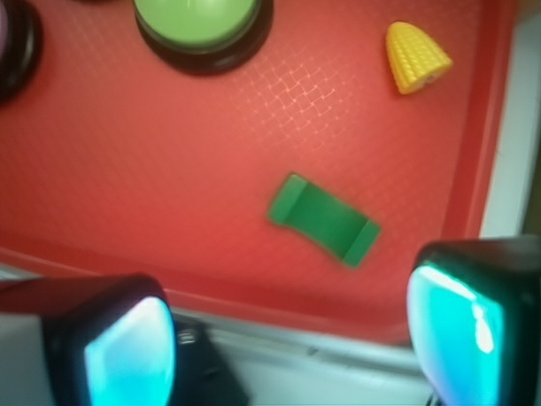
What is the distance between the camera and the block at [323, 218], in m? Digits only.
0.197
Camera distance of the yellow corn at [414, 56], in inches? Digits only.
7.3
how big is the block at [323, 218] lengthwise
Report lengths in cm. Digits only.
6.4
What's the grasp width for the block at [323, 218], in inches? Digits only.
1.2
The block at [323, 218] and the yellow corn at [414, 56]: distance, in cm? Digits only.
11.1
